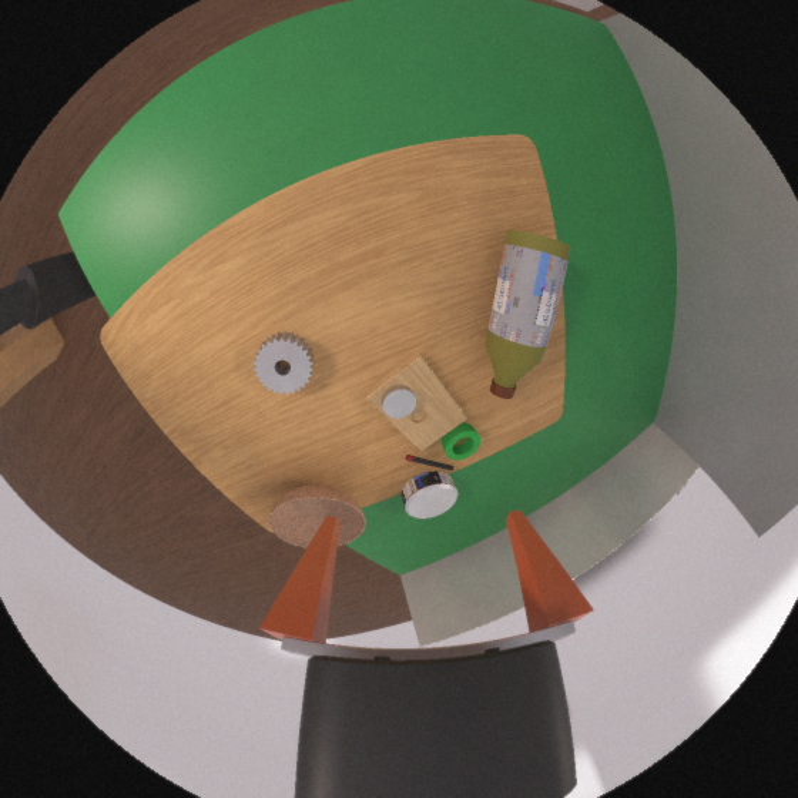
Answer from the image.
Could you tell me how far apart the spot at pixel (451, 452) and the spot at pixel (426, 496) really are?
7.7 centimeters
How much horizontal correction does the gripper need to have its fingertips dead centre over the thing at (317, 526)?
24.1 centimeters
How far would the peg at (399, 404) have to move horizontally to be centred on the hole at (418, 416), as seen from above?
3.8 centimeters
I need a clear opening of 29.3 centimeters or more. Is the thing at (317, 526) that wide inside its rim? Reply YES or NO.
NO
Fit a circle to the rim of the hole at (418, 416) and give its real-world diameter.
2.0 centimeters
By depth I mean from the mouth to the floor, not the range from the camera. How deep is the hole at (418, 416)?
0.5 centimeters
